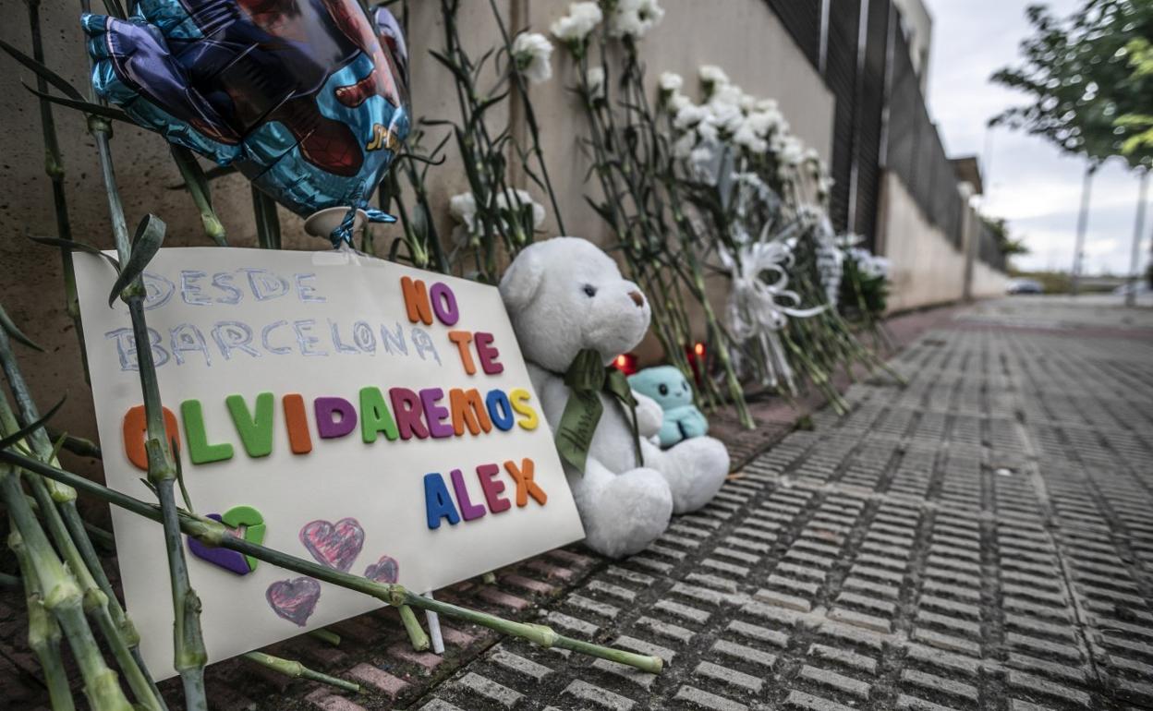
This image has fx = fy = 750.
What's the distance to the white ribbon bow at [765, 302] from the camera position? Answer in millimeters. The white ribbon bow at [765, 302] sits about 1177 mm away.
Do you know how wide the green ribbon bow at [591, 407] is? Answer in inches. Looks like 2.5 in.
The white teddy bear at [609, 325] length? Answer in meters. Somewhere around 0.294 m.
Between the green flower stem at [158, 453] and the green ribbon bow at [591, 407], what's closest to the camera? The green flower stem is nearer.
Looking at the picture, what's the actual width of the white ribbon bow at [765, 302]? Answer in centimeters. Best guess: 15.6 cm.
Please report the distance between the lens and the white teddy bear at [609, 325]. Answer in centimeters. It's 68.9 cm away.
